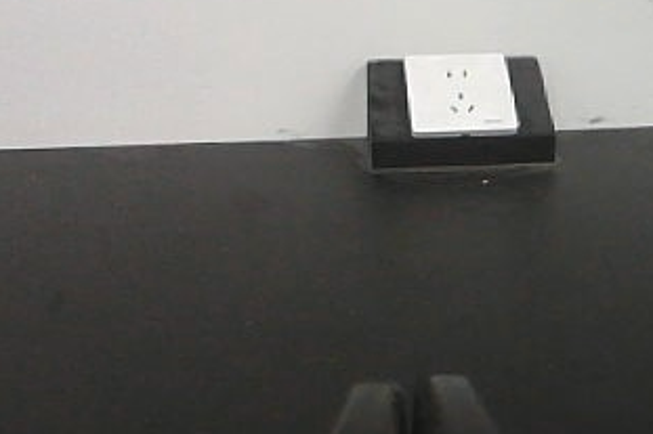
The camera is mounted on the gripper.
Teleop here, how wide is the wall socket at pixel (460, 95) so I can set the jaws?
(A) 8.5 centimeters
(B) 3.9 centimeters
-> A
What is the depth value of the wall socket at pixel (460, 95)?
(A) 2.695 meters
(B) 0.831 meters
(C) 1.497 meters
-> B
